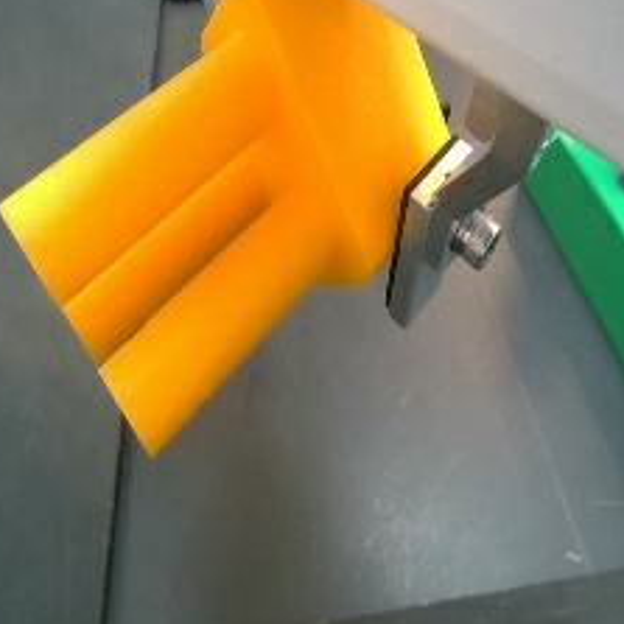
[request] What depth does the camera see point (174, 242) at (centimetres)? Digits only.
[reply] 11
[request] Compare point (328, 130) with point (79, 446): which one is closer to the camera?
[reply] point (328, 130)
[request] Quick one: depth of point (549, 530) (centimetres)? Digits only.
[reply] 24
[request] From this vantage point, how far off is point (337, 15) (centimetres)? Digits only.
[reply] 11
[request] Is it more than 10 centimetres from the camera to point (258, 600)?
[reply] yes
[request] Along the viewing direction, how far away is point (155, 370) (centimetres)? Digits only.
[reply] 10
